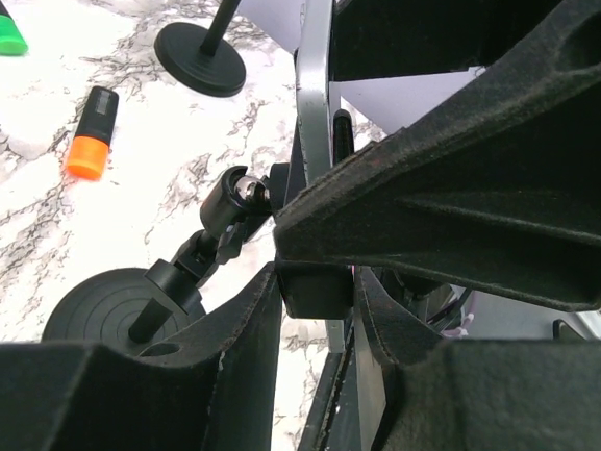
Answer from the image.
Input: Is the orange highlighter on the gripper's right or left side?
A: left B: right
Output: A: left
Input: Tell me the along-axis distance from the gripper's tips to the orange highlighter.
A: 10.2 inches B: 6.7 inches
Output: B: 6.7 inches
